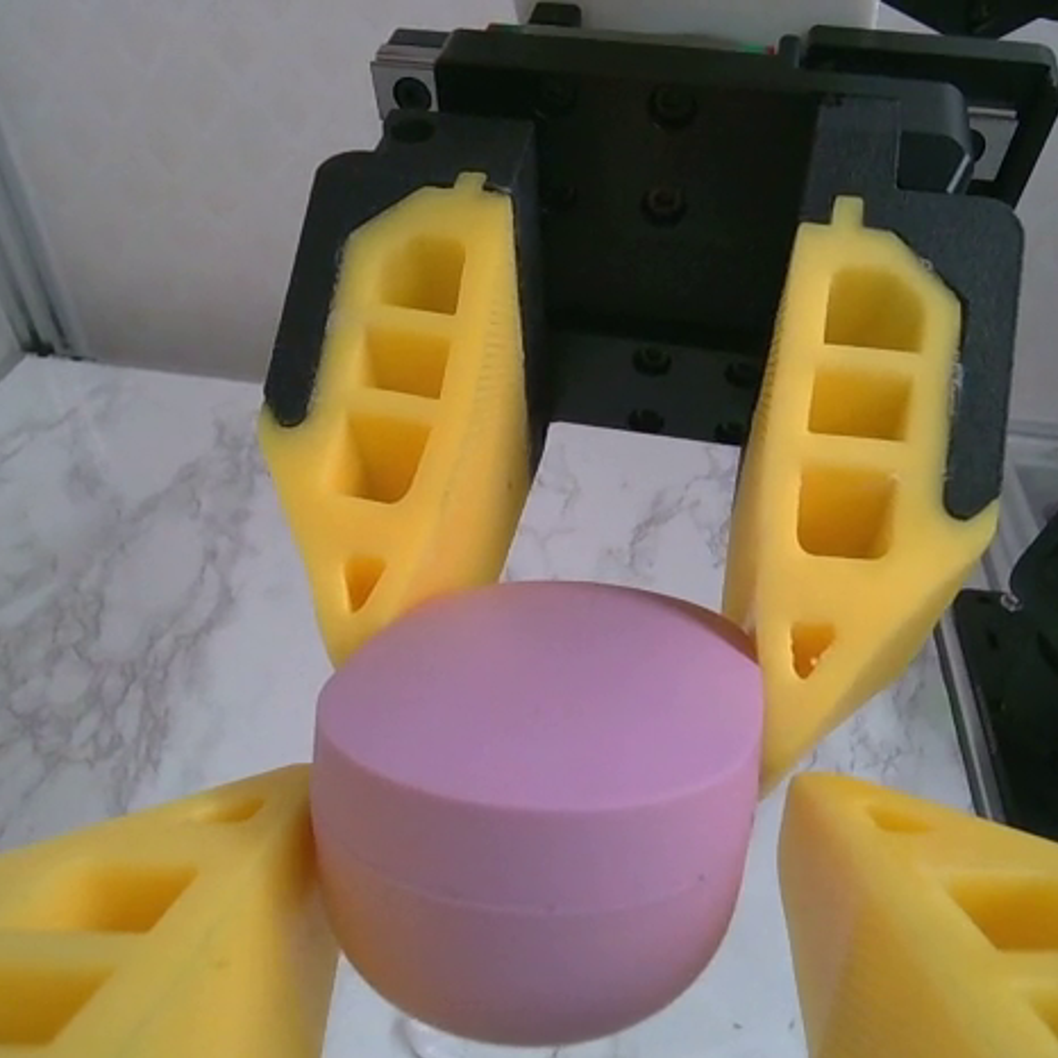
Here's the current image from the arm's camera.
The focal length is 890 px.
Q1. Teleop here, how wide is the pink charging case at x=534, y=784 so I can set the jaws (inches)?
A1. 1.3 inches

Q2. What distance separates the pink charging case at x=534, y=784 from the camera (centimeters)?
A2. 6.2 centimeters

